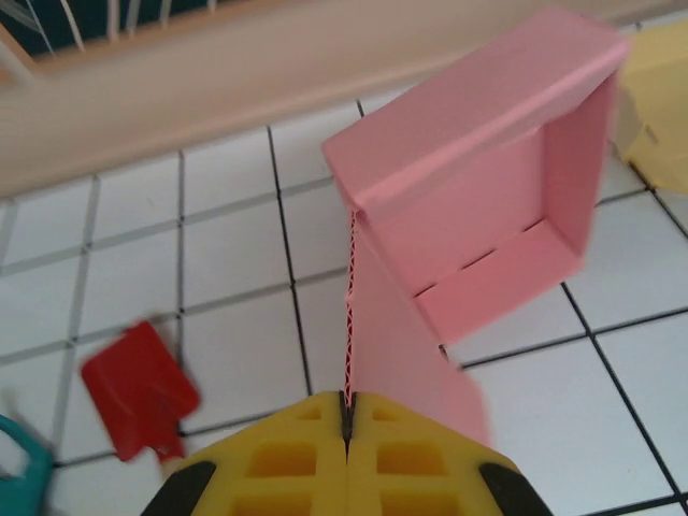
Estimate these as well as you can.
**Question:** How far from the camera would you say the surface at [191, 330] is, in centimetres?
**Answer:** 34.8 cm.

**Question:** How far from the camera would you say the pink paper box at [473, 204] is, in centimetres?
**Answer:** 22.8 cm.

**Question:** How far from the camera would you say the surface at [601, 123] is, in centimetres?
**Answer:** 17.3 cm.

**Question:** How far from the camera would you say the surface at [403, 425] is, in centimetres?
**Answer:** 7.5 cm.

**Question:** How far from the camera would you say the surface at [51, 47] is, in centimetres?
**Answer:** 38.9 cm.

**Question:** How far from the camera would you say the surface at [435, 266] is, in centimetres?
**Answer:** 25.5 cm.

